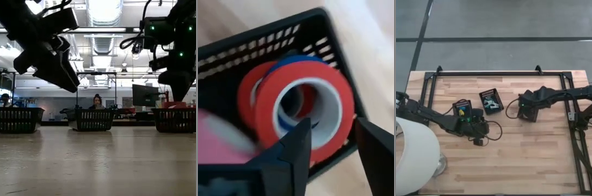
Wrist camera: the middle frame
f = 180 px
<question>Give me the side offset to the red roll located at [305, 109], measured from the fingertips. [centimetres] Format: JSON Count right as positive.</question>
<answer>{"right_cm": -2.3}</answer>
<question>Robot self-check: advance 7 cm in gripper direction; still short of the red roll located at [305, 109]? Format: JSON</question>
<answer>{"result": false}</answer>
